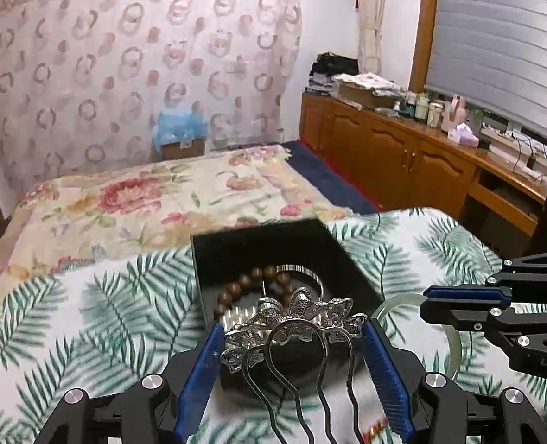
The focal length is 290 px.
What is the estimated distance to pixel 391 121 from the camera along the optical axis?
145.9cm

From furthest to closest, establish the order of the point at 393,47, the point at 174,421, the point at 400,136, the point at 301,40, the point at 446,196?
1. the point at 301,40
2. the point at 393,47
3. the point at 400,136
4. the point at 446,196
5. the point at 174,421

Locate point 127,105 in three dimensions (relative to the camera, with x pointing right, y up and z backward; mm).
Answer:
(-1001, 816, -1655)

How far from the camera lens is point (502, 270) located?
153mm

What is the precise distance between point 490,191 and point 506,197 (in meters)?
0.088

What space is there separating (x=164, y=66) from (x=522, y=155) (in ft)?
7.333

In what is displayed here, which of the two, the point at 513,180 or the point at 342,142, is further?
the point at 342,142

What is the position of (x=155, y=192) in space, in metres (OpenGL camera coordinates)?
(-0.465, 0.126, -1.059)

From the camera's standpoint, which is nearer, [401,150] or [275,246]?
[275,246]

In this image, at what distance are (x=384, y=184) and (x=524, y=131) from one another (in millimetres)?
979

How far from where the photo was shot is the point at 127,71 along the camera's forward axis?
60.47 inches

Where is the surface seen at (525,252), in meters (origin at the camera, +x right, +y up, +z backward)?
(0.768, -0.068, -0.618)

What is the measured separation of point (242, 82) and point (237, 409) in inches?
82.95

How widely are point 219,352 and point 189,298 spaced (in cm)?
16.9

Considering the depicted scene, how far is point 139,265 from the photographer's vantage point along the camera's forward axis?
0.957 feet

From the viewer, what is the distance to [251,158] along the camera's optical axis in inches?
53.74

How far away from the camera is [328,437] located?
0.505 feet

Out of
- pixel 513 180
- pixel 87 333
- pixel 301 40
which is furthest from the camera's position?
pixel 301 40

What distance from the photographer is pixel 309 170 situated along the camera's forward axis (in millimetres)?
1282

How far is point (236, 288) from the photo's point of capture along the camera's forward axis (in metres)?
0.258

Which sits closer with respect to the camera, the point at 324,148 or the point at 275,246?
the point at 275,246

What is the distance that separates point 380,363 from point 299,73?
235.8 centimetres

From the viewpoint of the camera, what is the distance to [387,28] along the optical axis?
169.7 cm
